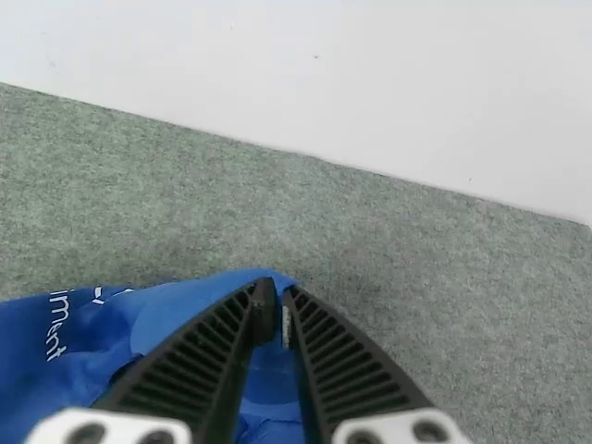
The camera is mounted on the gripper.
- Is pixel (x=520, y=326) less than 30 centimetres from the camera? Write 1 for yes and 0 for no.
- 0
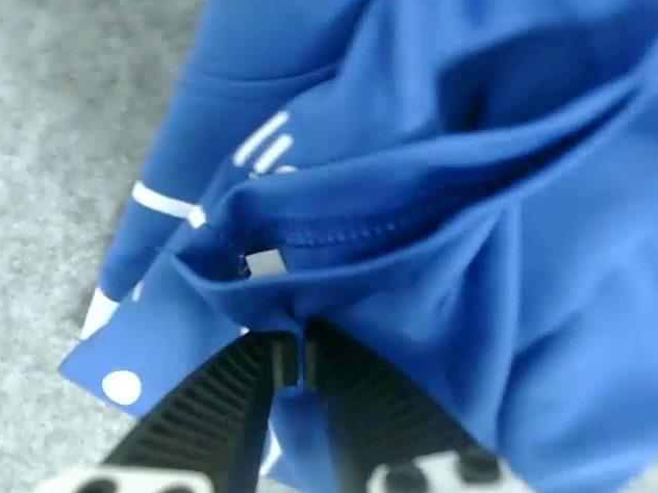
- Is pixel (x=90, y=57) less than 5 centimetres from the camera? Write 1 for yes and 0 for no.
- 0
